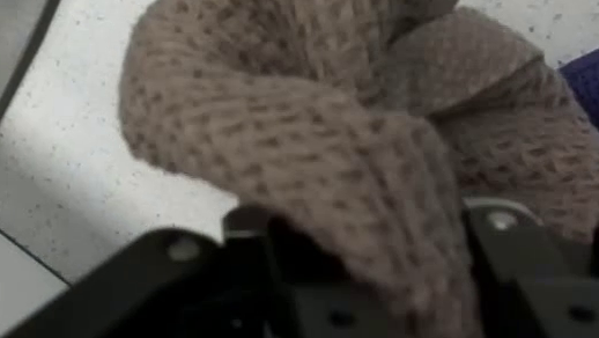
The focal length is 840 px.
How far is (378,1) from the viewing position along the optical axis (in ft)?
0.47

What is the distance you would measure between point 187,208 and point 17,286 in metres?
0.12

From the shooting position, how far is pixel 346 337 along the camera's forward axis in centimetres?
9.5

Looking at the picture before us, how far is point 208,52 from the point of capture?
0.458ft

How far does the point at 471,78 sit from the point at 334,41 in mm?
35

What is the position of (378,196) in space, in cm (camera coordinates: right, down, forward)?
(1.1, 0.4, 11.9)

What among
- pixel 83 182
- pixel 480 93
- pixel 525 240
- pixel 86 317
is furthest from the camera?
pixel 83 182

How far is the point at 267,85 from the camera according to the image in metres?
0.13

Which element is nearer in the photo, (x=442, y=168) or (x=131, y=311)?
(x=131, y=311)

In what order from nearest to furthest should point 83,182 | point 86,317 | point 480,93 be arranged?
point 86,317 → point 480,93 → point 83,182

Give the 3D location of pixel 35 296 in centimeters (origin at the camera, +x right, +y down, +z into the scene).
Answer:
(-15.0, 7.3, 47.1)

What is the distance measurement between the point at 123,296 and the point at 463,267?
0.154 feet

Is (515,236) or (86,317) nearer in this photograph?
(86,317)

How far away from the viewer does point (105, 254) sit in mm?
466

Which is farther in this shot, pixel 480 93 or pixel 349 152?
pixel 480 93

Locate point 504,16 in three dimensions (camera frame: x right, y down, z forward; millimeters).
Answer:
(77, -59, 331)

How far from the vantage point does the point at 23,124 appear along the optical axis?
1.443 ft

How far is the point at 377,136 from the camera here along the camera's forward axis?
12.1cm

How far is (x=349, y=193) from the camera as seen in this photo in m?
0.12

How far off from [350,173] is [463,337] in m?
0.03

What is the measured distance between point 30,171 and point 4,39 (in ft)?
0.26

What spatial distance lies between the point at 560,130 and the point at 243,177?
0.239ft

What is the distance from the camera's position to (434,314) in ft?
0.38
